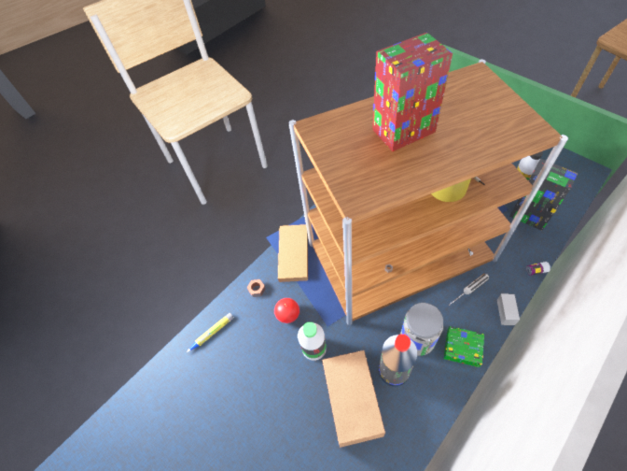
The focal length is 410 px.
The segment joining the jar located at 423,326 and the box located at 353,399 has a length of 21.2 centimeters.
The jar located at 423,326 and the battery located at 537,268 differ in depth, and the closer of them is the jar.
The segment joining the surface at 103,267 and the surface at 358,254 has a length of 163.6 centimeters.
